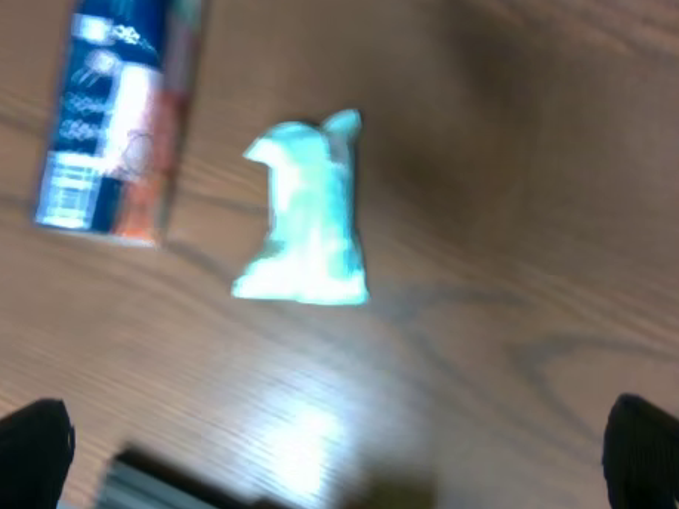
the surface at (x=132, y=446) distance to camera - 0.34m
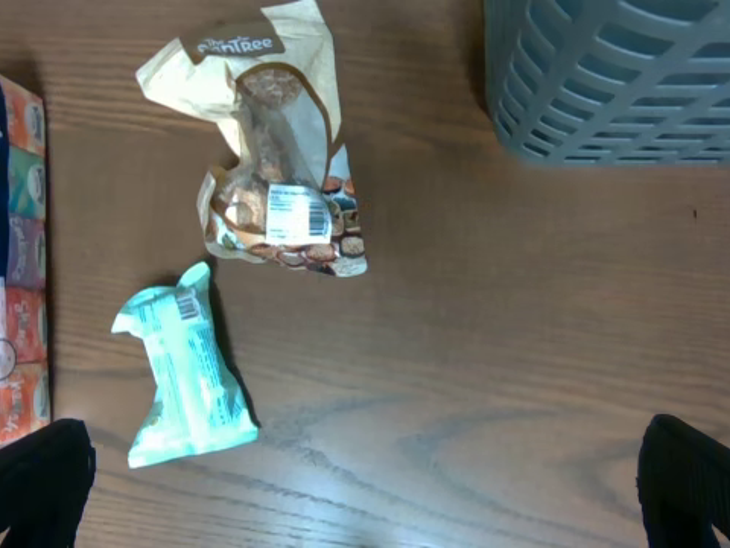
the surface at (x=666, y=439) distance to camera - 0.09m
